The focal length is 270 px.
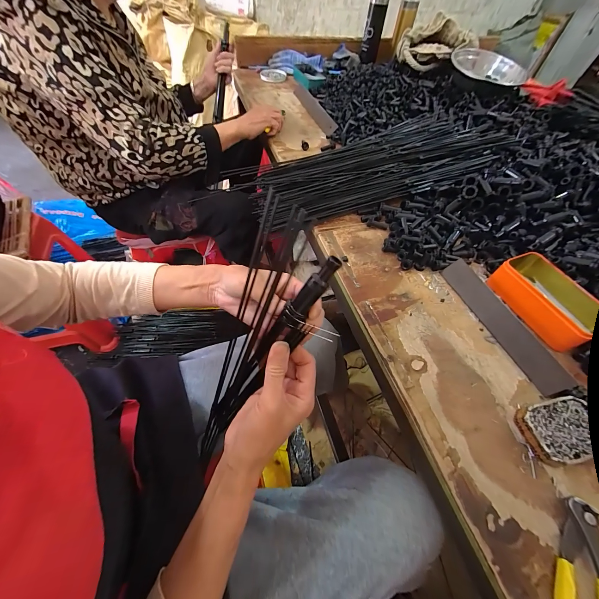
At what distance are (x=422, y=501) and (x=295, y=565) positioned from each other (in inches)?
6.20

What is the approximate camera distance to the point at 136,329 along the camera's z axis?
1075 mm

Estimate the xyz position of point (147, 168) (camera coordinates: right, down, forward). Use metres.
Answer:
(-0.309, -0.268, 0.540)

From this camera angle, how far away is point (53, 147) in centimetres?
60.7

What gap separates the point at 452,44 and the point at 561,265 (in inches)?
35.58

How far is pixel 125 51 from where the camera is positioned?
0.577 meters

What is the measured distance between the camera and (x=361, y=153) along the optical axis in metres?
0.597

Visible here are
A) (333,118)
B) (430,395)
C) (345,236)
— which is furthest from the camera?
(333,118)

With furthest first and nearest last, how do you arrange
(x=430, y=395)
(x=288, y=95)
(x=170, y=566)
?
(x=288, y=95), (x=430, y=395), (x=170, y=566)

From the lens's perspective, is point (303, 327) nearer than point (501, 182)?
Yes

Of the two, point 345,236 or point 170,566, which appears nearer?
point 170,566

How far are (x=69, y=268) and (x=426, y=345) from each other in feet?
1.634

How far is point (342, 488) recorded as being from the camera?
0.339m

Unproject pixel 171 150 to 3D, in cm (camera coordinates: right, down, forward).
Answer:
(-26.2, -30.4, 54.1)

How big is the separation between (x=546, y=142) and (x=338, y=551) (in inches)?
34.87

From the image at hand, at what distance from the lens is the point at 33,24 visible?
1.420ft

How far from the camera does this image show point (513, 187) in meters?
0.499

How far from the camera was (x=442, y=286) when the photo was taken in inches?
17.06

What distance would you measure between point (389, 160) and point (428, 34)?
2.180ft

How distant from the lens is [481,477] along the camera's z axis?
28.2 cm

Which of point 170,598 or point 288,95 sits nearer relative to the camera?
point 170,598

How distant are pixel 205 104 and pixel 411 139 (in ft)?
2.164

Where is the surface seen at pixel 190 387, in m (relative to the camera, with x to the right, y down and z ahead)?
(-0.172, 0.138, 0.418)
